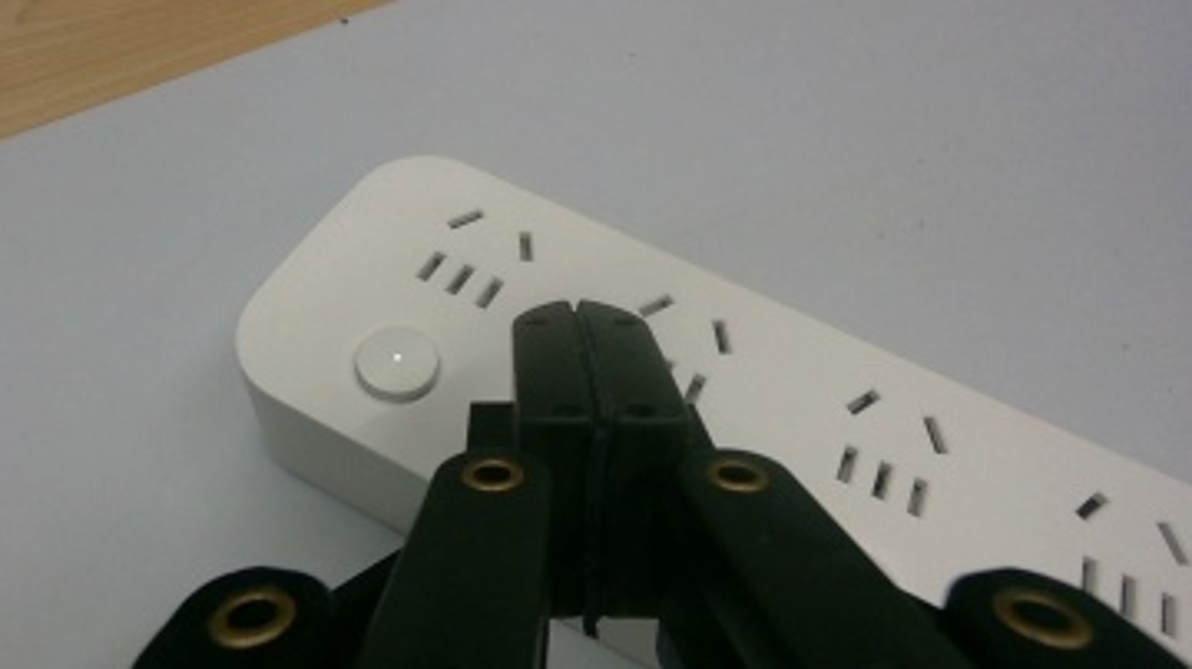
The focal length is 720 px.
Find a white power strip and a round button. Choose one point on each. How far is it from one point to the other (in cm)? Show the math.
White power strip: at (965, 488), depth ≈ 12.6 cm
Round button: at (398, 359), depth ≈ 12.7 cm
Offset across the image ≈ 10.2 cm
Depth offset = 12.7 - 12.6 = 0.1 cm
Straight-line distance = √(offset across the image² + depth offset²) = √(10.2² + 0.1²) = 10.2 cm
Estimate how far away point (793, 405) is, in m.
0.131
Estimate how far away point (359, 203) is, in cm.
14.7
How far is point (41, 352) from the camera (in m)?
0.158
